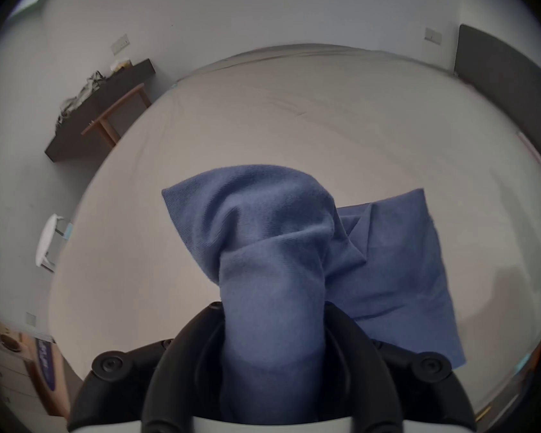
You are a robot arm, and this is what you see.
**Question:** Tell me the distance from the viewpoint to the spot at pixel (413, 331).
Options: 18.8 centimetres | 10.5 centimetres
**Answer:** 10.5 centimetres

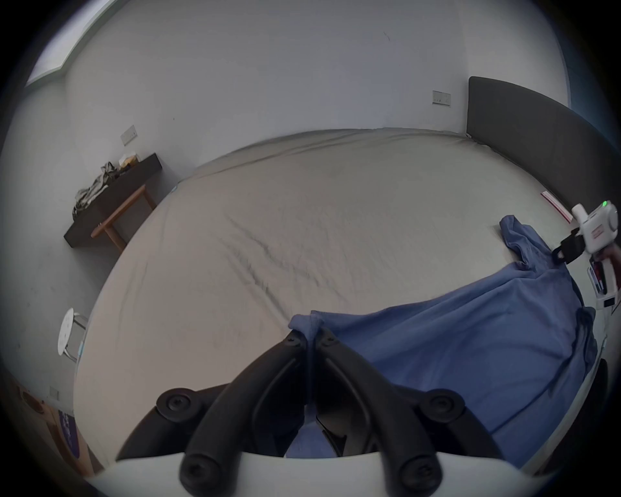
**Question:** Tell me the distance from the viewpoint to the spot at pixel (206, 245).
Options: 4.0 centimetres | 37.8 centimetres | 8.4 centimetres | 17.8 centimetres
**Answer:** 37.8 centimetres

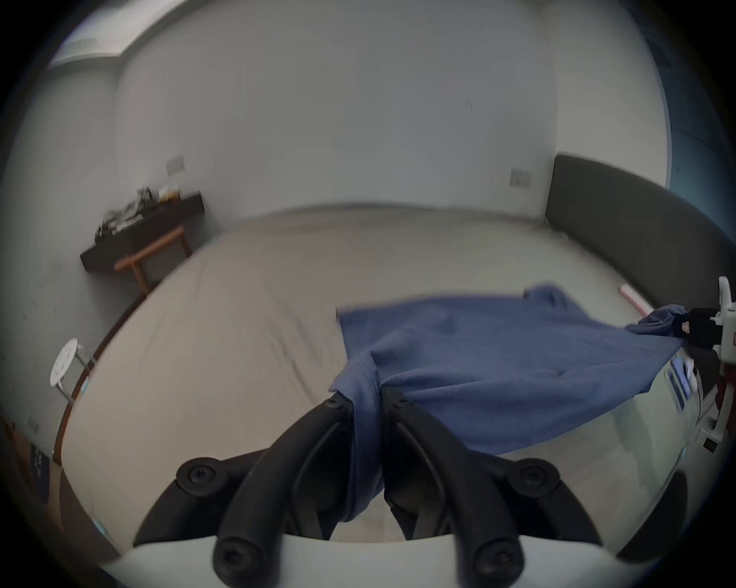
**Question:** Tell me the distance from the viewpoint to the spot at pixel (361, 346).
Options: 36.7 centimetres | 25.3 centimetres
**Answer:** 36.7 centimetres

